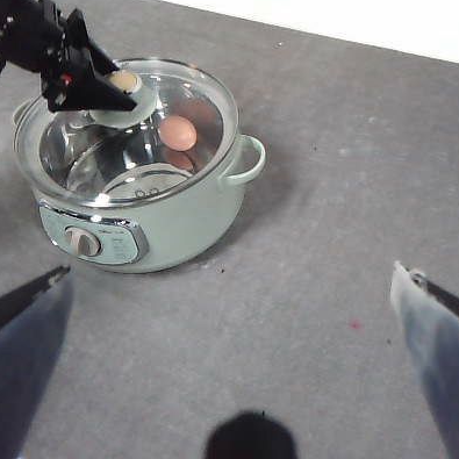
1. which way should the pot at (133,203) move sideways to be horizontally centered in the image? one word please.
Right
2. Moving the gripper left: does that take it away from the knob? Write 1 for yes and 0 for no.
0
